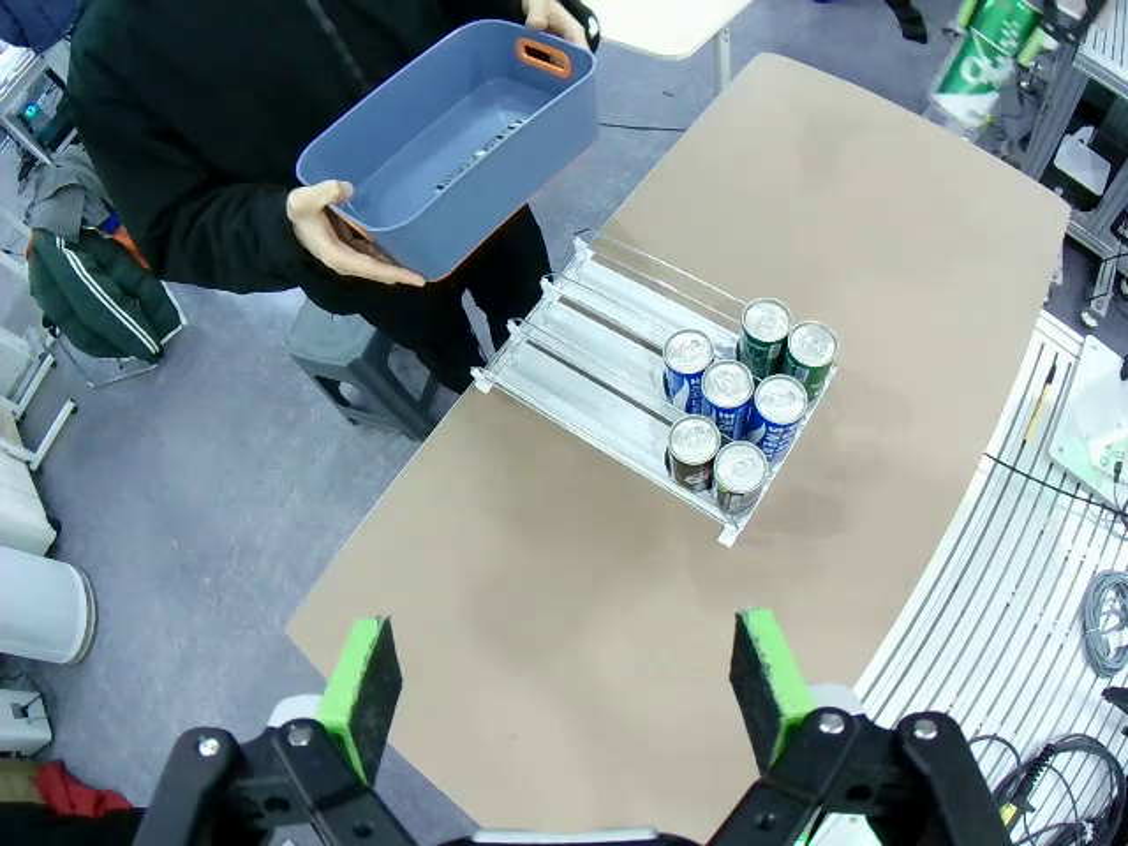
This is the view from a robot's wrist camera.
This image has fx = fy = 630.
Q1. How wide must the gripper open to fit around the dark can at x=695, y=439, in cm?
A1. roughly 4.5 centimeters

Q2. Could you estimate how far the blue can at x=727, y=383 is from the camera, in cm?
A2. roughly 60.7 centimeters

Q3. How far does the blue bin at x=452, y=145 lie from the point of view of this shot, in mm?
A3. roughly 651 millimeters

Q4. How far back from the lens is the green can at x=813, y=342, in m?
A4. roughly 0.601 meters

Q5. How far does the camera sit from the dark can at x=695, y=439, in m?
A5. roughly 0.612 meters

